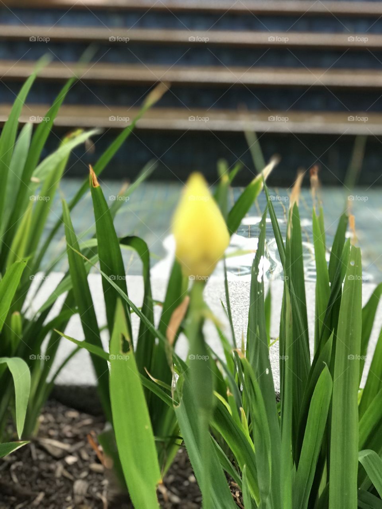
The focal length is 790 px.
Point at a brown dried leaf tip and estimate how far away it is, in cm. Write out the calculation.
Pixel: (176, 319)
Edges: (168, 341), (187, 295)
Apparent size = sqrt((187 - 168)^2 + (341 - 295)^2) = 50 px
True size: about 2.8 cm
Depth = focal length * true size / apparent size = 790 * 2.8 / 50 = 44.2 cm
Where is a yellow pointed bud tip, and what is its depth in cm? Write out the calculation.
Pixel: (199, 229)
Edges: (196, 173), (201, 276)
Apparent size = sqrt((201 - 196)^2 + (276 - 173)^2) = 103 px
True size: about 5.2 cm
Depth = focal length * true size / apparent size = 790 * 5.2 / 103 = 39.9 cm
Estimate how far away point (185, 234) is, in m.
0.394
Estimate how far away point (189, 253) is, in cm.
39.4
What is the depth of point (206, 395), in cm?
44.8
